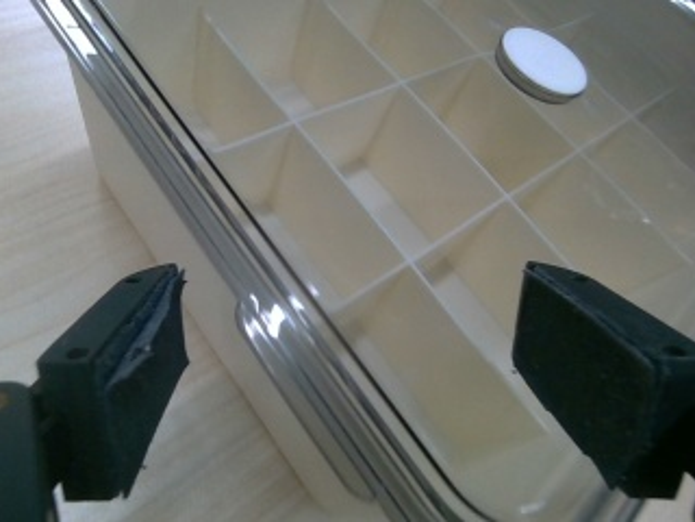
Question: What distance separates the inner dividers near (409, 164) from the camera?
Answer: It's about 8.3 in away.

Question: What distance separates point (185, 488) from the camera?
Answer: It's about 5.6 in away.

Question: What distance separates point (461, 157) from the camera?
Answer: It's about 7.5 in away.

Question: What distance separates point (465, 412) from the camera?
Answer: It's about 6.4 in away.

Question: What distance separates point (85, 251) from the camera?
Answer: It's about 6.5 in away.

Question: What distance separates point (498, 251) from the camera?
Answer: It's about 7.8 in away.

